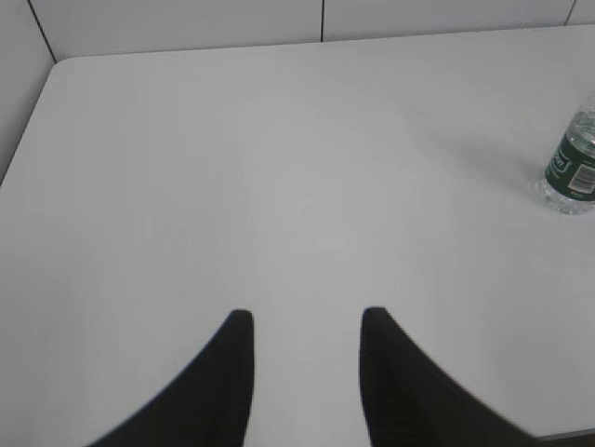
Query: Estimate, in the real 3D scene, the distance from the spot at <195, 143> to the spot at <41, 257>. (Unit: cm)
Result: 20.2cm
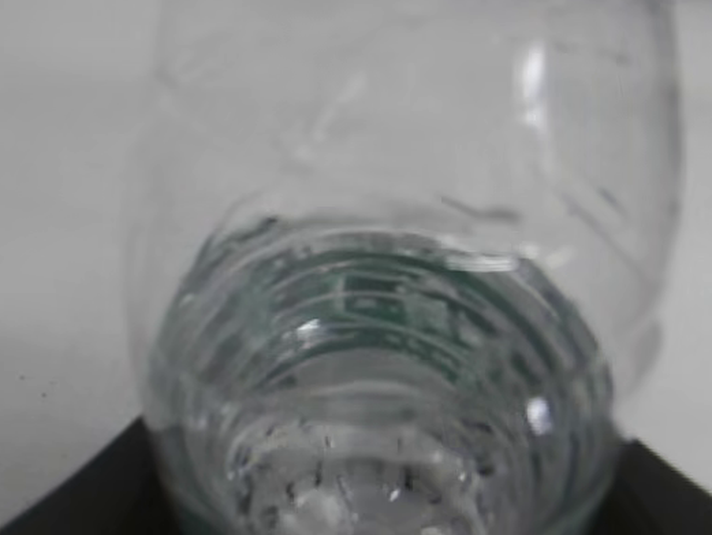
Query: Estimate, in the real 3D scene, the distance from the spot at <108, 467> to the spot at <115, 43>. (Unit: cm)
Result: 27.9cm
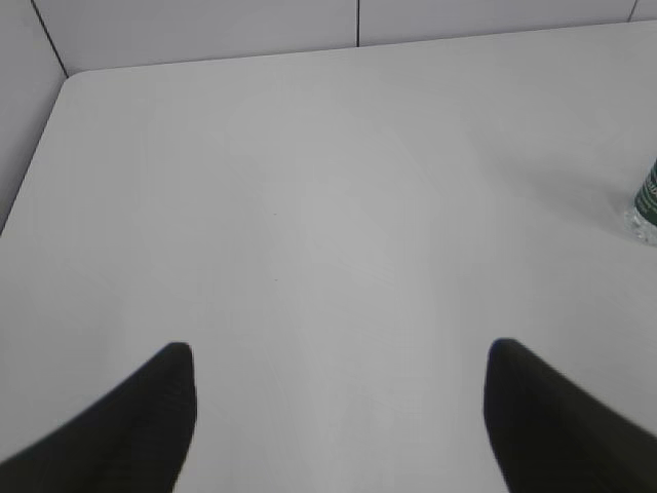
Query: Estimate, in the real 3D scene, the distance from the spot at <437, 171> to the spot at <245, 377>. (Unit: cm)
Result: 27.9cm
